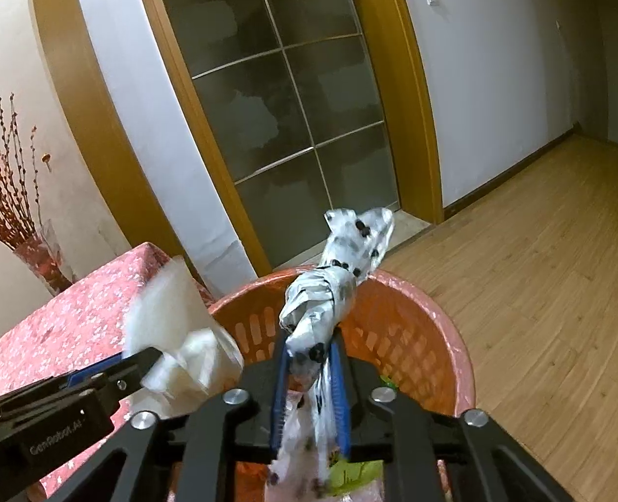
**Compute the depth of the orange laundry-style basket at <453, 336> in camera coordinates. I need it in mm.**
199

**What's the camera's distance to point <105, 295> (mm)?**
396

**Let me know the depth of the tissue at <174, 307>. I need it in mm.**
157

